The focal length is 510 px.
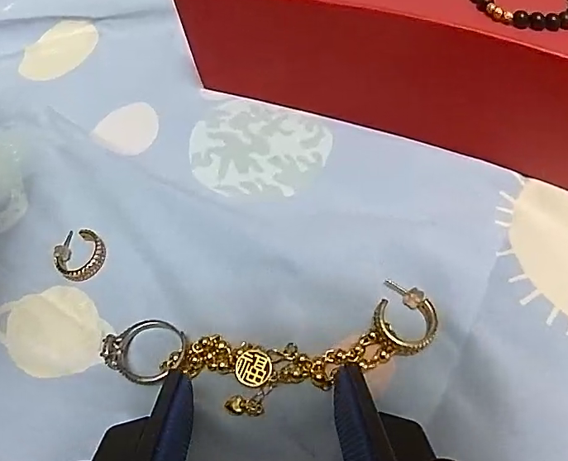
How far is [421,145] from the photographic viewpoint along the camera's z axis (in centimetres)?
16.4

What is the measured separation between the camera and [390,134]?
169 millimetres

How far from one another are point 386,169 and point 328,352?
6.4 centimetres

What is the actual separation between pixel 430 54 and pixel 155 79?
0.387 ft

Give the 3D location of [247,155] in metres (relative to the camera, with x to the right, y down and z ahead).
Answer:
(-0.012, -0.025, 0.172)

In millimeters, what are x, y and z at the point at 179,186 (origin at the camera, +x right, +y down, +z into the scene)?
(-35, -15, 168)

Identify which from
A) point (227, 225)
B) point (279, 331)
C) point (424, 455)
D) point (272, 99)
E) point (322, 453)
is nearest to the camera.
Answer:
point (424, 455)

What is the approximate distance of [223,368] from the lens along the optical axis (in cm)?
13.1

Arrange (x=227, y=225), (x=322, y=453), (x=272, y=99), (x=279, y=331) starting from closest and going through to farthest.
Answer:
(x=322, y=453)
(x=279, y=331)
(x=227, y=225)
(x=272, y=99)

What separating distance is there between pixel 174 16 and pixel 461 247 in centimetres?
17.7

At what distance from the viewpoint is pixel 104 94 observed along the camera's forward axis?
203 millimetres

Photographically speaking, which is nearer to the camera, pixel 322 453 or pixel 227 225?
pixel 322 453

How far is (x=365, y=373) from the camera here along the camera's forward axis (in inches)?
4.95

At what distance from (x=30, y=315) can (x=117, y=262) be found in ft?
0.111

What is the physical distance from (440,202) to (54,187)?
13.5 centimetres

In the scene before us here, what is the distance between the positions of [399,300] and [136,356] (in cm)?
7.4

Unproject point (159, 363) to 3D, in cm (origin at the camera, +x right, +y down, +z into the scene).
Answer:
(-3.4, 3.6, 13.3)

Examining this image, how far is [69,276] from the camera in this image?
0.153 meters

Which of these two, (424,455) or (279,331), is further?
(279,331)

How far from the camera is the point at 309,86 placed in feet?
0.558

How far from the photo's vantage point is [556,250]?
0.138 m

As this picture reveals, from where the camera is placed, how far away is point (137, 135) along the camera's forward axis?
0.609ft

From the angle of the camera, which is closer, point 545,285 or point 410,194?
point 545,285
